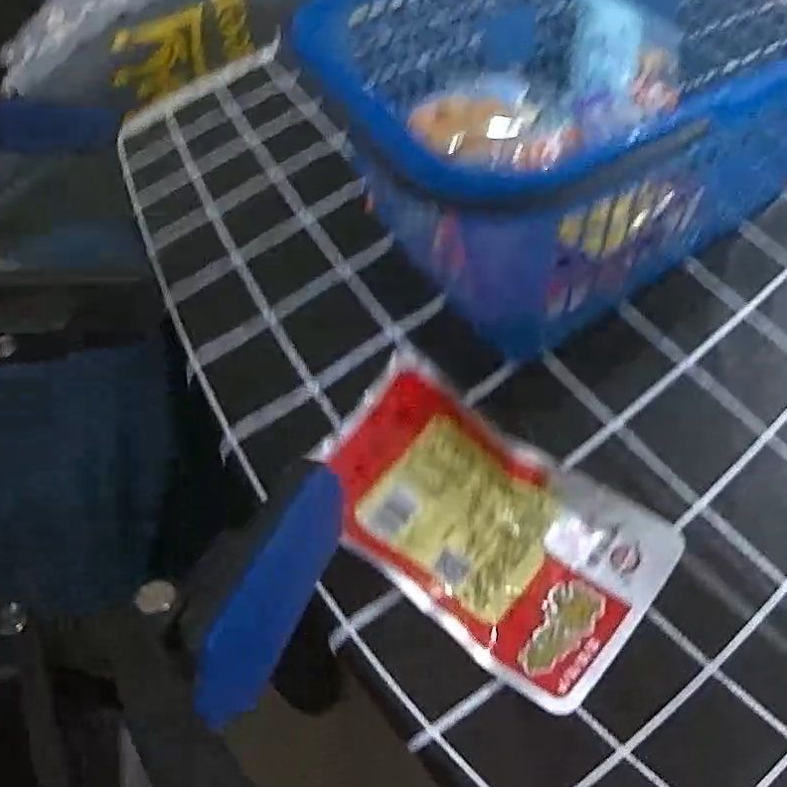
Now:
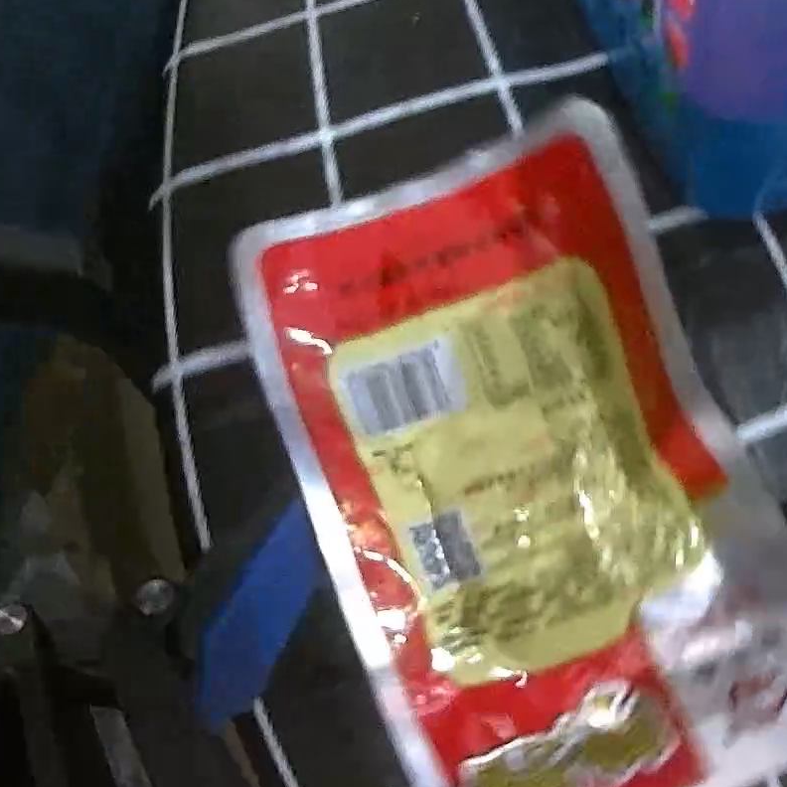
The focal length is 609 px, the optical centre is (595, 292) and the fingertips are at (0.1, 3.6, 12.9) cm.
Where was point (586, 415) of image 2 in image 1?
[476, 479]
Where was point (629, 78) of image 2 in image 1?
[456, 309]
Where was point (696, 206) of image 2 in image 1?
[511, 359]
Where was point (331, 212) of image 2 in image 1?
[335, 433]
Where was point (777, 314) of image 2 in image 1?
[571, 398]
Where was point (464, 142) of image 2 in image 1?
[363, 387]
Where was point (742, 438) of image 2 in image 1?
[569, 462]
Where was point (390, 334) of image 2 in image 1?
[374, 491]
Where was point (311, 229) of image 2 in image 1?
[328, 450]
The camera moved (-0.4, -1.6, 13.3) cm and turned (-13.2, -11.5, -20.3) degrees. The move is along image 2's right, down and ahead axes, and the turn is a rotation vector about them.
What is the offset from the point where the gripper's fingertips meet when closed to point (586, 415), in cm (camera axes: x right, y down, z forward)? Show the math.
In image 1: (476, 479)
Lens distortion: too large to triangulate
Depth by eye ≈ 11.7 cm
Right of the camera = (x - centre x) * depth / focal length = (586 - 595) * 11.7 / 609 = -0.2 cm
Down from the camera = (y - centre y) * depth / focal length = (415 - 292) * 11.7 / 609 = 2.4 cm
From the fingertips = (right, down, depth) - fingertips = (-0.2, 2.4, 11.7) - (0.1, 3.6, 12.9) = (-0.3, -1.2, -1.2) cm
Between the fingers? maybe
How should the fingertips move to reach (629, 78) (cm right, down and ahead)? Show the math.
In image 1: (456, 309)
Lens distortion: too large to triangulate
Depth by eye ≈ 14.4 cm
Right of the camera ≈ 0.8 cm
Down from the camera ≈ -5.3 cm
From the fingertips = (right, down, depth) - fingertips = (0.8, -5.3, 14.4) - (0.1, 3.6, 12.9) = (0.7, -8.9, 1.5) cm
Between the fingers? no
